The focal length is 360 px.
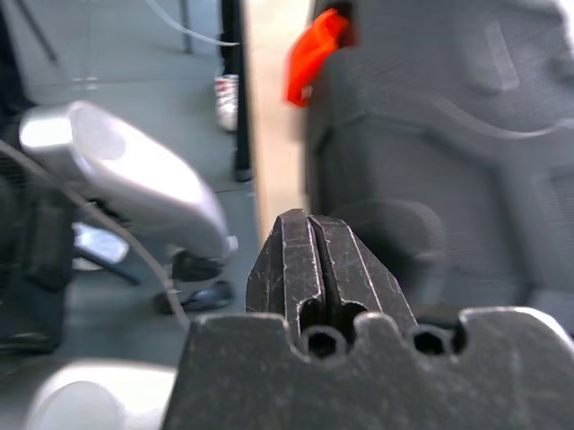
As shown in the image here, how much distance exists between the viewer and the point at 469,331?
1.96 inches

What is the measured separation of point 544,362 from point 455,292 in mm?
59

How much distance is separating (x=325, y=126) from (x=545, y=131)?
0.267 ft

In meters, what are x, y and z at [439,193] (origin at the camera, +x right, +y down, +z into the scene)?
(0.051, -0.007, 0.116)

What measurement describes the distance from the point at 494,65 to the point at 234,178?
913 mm

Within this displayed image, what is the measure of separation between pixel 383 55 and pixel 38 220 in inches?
9.43

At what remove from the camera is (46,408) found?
8.68 inches

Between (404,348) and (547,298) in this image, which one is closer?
(404,348)

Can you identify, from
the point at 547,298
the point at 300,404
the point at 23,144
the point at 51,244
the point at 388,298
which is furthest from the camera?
the point at 23,144

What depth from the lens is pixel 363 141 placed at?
0.124 metres

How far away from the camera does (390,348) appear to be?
49 mm

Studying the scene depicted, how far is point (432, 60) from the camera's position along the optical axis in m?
0.142

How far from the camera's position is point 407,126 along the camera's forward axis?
125 mm

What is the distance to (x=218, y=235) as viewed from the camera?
0.557 metres

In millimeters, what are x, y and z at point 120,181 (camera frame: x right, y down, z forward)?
(-158, -32, 344)

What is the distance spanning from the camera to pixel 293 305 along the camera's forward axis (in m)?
0.060

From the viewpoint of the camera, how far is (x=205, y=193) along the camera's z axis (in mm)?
464

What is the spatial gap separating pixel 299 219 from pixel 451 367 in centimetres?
4.7

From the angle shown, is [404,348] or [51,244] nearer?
[404,348]

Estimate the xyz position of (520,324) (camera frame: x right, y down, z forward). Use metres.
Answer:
(0.034, 0.016, 0.050)

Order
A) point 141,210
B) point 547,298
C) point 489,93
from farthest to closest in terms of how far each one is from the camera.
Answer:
point 141,210
point 489,93
point 547,298

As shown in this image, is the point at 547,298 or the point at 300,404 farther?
the point at 547,298

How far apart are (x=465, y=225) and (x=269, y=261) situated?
0.072m
